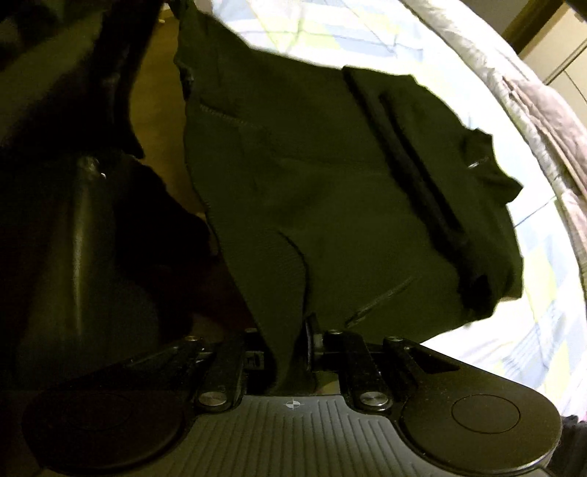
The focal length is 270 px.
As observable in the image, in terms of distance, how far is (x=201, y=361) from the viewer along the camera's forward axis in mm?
78

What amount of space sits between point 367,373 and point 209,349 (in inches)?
2.05

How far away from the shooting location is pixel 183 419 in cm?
4.8

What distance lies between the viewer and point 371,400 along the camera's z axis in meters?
0.06

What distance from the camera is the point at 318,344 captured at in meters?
0.10

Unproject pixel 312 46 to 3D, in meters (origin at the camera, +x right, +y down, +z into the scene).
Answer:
(0.061, -0.483, 0.475)

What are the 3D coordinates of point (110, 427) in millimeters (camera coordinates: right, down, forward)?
(-37, 36, 39)

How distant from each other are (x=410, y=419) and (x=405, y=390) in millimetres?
15

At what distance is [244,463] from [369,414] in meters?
0.03

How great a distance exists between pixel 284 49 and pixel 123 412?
2.055 ft

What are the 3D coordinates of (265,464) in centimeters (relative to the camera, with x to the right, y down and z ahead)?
(-0.4, 3.7, 3.8)

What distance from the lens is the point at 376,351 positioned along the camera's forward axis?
8.7 centimetres

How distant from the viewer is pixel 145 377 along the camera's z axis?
0.06m

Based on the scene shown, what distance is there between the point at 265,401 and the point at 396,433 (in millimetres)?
31

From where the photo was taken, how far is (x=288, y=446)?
42mm

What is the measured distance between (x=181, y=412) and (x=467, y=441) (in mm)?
62

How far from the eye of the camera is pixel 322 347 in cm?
9.5

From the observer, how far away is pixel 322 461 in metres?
0.04
